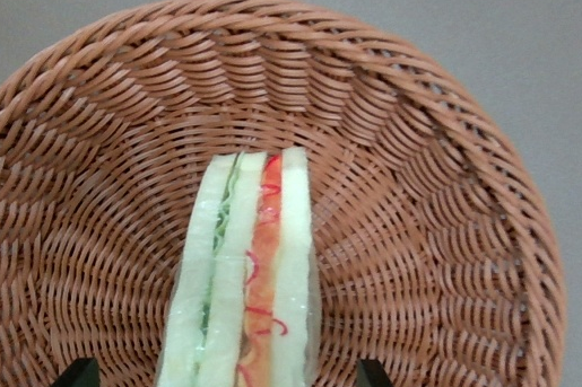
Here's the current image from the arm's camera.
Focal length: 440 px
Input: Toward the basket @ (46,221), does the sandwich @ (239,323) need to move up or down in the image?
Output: up
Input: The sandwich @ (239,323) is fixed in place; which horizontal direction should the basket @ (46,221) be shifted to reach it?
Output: right
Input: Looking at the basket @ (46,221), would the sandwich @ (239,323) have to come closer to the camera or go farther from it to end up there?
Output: farther
